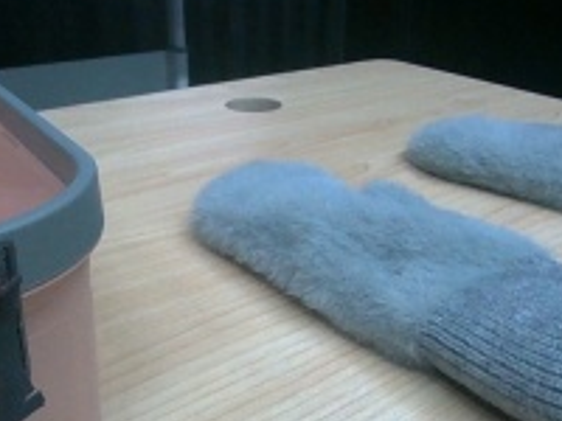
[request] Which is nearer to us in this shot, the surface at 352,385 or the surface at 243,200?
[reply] It looks like the surface at 352,385 is nearer.
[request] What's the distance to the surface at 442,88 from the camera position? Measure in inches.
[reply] It's roughly 24 inches from the lens.
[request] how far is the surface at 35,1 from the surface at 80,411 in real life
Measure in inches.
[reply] Roughly 73 inches.
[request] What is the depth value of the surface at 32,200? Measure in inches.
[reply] The camera is 8 inches from the surface at 32,200.
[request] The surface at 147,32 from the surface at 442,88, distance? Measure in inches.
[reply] Approximately 60 inches.
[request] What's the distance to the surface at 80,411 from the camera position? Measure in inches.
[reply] Maybe 6 inches.
